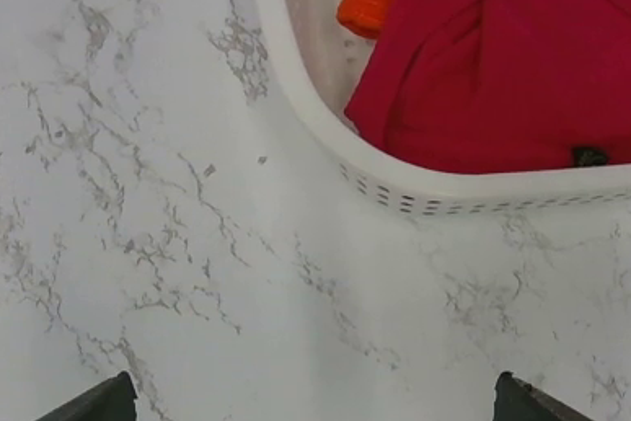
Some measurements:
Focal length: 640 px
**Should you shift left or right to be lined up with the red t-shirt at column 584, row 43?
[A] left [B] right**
B

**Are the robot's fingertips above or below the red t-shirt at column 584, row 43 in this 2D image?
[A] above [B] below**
B

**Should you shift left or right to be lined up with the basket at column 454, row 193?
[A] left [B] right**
B

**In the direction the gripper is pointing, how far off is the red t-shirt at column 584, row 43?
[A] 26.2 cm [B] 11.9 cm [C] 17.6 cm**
C

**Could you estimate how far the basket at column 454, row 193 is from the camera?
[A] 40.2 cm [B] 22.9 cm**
B

